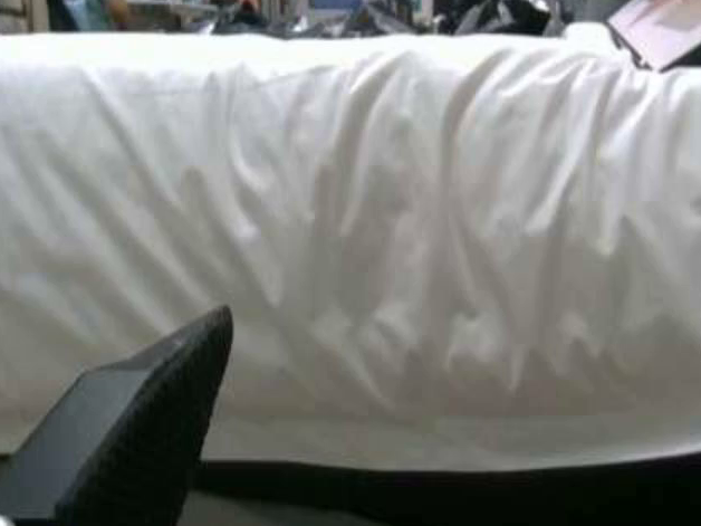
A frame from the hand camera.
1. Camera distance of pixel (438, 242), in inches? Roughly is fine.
roughly 18 inches
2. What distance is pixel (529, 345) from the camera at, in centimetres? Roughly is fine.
roughly 43 centimetres
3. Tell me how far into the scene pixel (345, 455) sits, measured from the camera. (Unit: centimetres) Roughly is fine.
roughly 52 centimetres
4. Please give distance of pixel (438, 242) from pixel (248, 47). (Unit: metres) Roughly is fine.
roughly 0.22 metres
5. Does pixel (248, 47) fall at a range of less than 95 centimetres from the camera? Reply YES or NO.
YES
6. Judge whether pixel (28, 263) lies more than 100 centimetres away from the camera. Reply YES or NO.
NO
